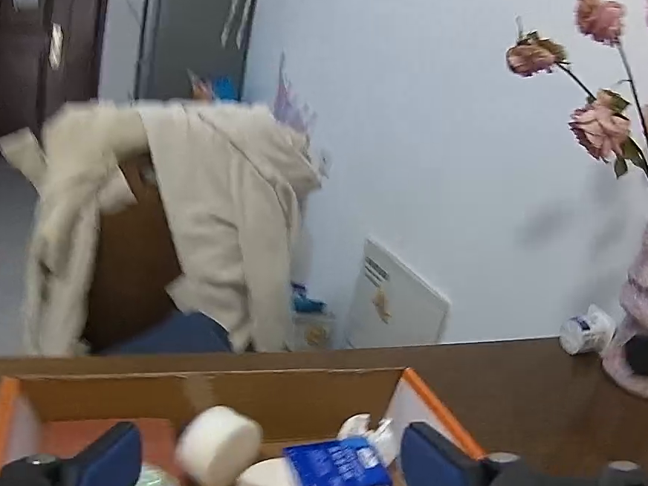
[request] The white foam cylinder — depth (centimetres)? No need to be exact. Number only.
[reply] 38
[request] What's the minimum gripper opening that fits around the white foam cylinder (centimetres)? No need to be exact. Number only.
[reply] 6
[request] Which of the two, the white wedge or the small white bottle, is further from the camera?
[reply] small white bottle
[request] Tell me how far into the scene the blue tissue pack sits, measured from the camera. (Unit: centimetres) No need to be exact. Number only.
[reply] 40
